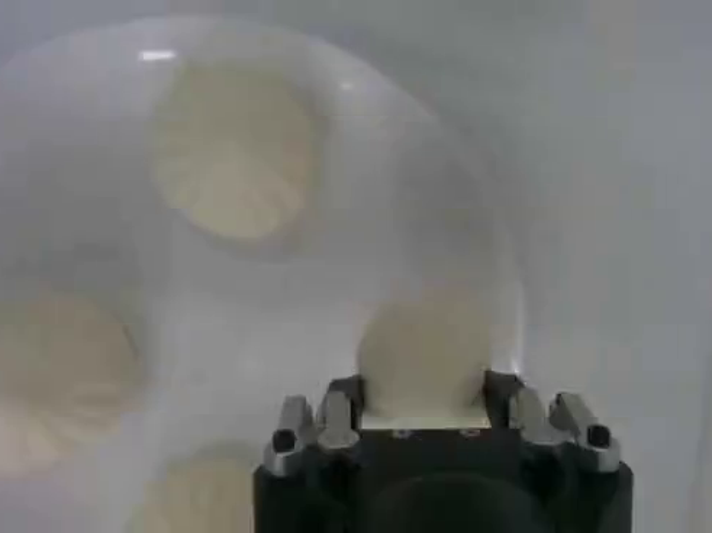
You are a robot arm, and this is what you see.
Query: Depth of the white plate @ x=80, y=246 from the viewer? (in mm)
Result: Maybe 239 millimetres.
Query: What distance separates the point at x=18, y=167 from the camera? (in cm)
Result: Close to 22.5 centimetres.
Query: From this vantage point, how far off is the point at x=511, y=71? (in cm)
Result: Its depth is about 28.2 centimetres.
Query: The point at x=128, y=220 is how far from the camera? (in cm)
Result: Around 24.2 centimetres.
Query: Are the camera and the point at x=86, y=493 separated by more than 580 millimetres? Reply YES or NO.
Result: NO
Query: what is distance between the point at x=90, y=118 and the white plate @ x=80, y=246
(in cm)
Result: About 6.0 centimetres apart.
